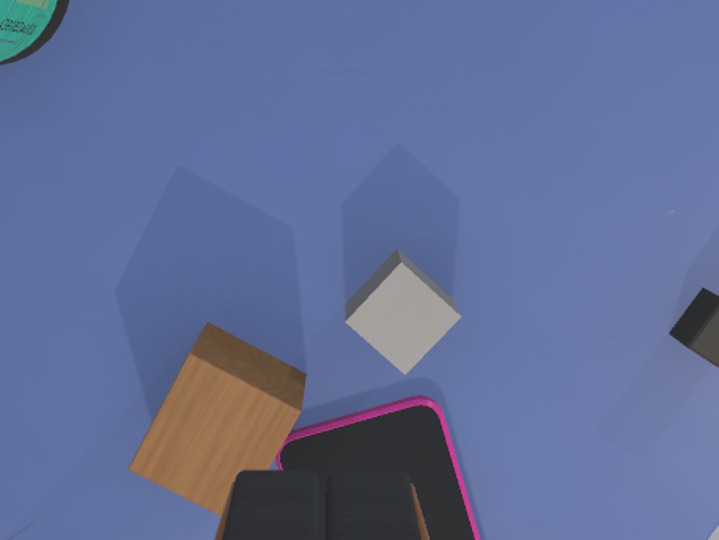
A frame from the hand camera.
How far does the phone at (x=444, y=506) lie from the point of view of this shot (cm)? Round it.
40 cm.
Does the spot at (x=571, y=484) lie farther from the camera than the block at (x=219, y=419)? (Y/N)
Y.
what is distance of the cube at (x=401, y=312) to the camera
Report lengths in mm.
359 mm.
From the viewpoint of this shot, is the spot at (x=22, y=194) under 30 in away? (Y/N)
Y.
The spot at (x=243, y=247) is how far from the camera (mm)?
385 mm.
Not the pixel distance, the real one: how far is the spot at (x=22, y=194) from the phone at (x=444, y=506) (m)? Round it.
0.22 m.
